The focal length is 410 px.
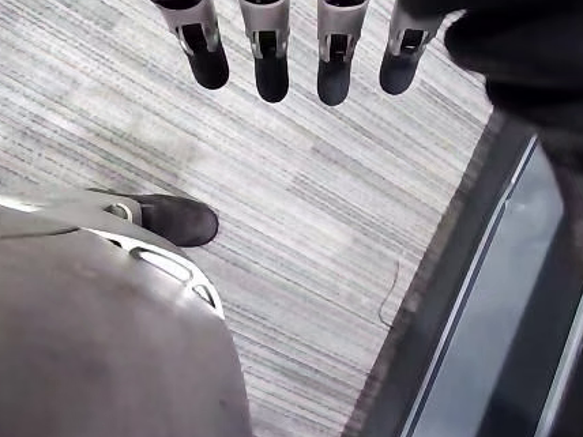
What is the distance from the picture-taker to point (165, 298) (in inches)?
6.39

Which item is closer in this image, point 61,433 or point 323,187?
point 61,433

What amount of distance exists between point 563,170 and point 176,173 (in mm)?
529

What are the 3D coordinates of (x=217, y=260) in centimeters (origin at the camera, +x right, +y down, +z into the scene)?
(-10.0, 5.6, 57.7)

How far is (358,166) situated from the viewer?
61.6 cm

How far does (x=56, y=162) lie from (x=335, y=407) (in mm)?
507

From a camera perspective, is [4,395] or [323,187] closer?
[4,395]

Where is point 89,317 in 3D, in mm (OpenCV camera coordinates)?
(-58, 28, 126)

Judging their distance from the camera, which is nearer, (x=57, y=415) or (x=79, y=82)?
(x=57, y=415)

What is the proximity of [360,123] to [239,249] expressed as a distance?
0.26 meters

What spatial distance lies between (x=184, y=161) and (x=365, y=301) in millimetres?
332

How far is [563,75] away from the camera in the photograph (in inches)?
2.25

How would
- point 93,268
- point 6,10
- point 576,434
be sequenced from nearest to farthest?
point 93,268 → point 6,10 → point 576,434

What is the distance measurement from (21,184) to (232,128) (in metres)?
0.26

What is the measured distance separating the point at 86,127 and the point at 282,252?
301 mm

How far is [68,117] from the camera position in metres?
0.53

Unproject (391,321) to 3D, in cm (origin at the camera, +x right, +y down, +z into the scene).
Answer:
(15.5, 15.8, 64.0)

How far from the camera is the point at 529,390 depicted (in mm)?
565

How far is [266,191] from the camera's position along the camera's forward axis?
587 millimetres

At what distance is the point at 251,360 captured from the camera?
59.5cm

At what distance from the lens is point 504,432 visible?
0.56m

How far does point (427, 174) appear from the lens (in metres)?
0.64

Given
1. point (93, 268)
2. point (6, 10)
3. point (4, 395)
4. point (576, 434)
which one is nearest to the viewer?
point (4, 395)
